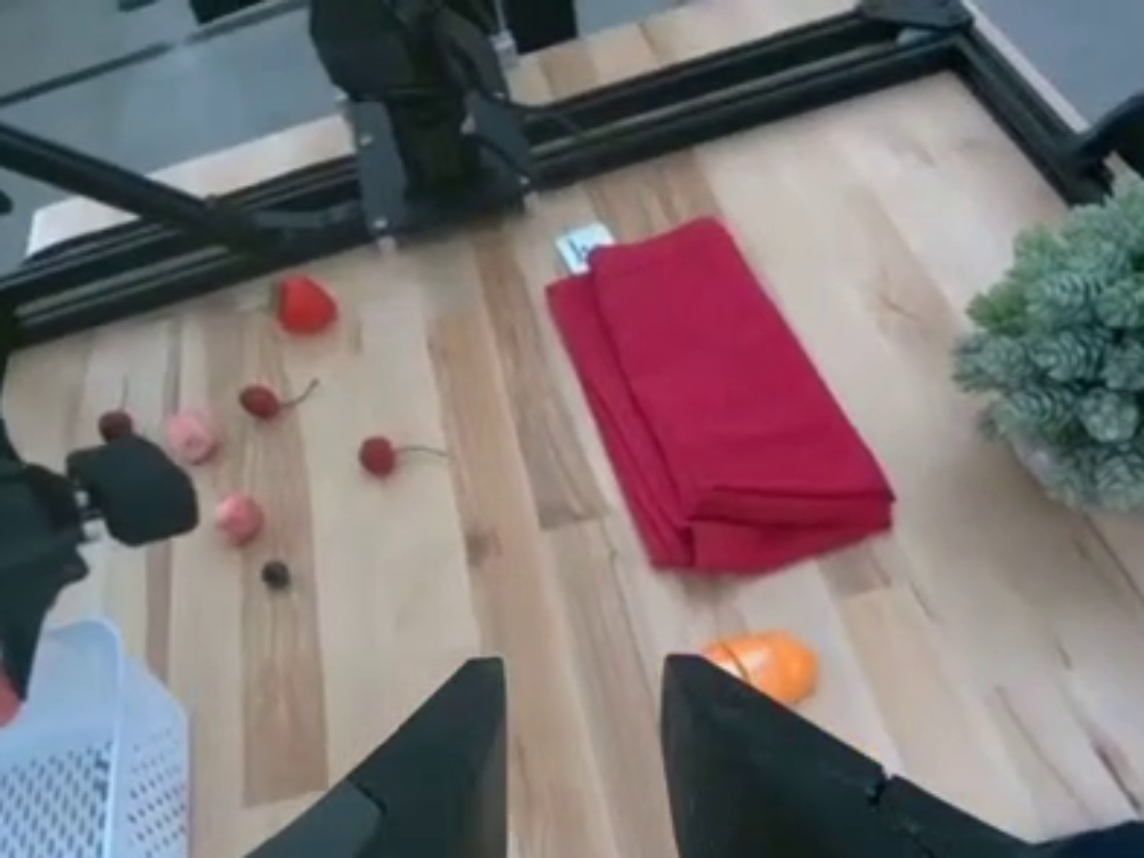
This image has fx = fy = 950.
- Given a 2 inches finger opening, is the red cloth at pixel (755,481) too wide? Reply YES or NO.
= YES
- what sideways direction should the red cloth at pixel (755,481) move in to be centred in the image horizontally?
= left
